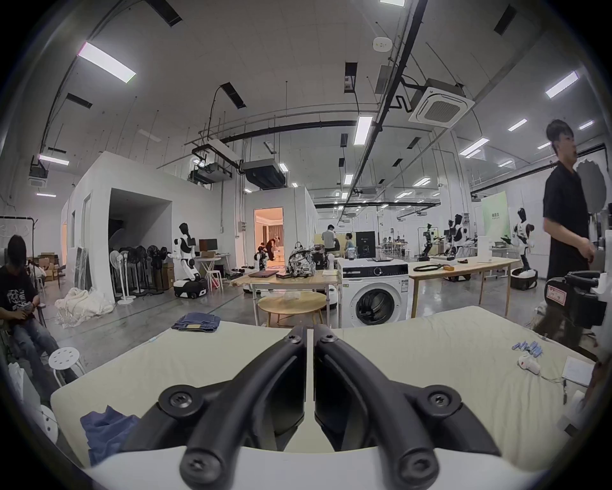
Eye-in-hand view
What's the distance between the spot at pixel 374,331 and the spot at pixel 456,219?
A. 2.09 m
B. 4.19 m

B

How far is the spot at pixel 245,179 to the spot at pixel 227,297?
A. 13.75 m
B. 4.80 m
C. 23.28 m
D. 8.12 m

B

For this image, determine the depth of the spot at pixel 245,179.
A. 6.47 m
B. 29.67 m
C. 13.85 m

A

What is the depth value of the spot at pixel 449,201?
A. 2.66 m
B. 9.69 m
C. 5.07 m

C

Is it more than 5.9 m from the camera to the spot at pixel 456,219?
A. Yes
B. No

B

